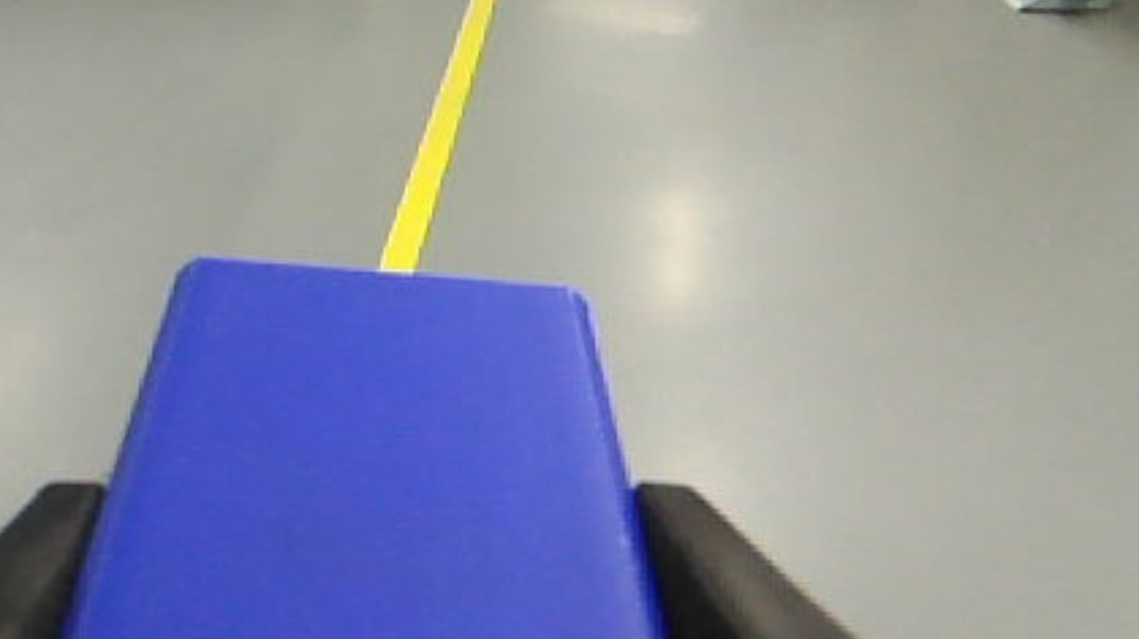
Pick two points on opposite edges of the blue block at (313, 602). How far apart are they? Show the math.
Actual size ≈ 4.3 cm
Opposite edges: (77, 602), (653, 602)
Size in pixels = 653 - 77 = 576 px
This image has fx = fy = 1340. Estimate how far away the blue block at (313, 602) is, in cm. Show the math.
Depth = focal length × actual size / size in pixels = 1340 × 4.3 / 576 = 10.0 cm
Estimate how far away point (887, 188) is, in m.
2.392
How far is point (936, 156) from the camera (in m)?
2.524
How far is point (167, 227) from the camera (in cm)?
211.6
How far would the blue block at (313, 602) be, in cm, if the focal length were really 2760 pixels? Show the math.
Depth = focal length × actual size / size in pixels = 2760 × 4.3 / 576 = 20.6 cm
